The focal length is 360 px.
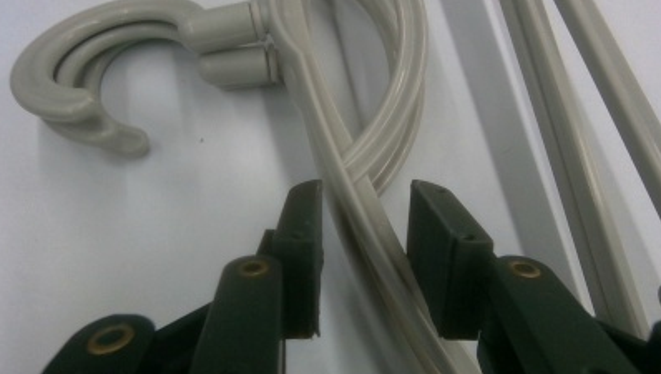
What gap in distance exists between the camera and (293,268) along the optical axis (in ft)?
0.24

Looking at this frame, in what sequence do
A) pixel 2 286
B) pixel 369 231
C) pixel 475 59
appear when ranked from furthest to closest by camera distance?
pixel 475 59 → pixel 2 286 → pixel 369 231

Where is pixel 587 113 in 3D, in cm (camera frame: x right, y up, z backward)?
(11.9, 3.4, -16.5)

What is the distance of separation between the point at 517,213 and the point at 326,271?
0.272 ft

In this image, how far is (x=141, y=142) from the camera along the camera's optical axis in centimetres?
13.8

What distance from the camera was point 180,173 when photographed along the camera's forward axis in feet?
0.46

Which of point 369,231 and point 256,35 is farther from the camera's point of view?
point 256,35

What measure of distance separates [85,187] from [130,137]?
24 millimetres

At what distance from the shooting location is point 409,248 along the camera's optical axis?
0.319ft

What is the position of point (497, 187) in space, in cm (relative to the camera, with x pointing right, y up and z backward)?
(7.0, 0.0, -15.1)

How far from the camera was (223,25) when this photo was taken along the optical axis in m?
0.13

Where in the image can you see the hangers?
(356, 178)

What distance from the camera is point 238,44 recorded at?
13.8cm

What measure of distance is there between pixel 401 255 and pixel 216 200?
0.247ft

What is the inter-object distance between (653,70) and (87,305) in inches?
10.52

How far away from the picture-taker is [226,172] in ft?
0.46

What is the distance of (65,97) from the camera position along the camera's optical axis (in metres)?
0.12

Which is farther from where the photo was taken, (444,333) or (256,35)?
(256,35)
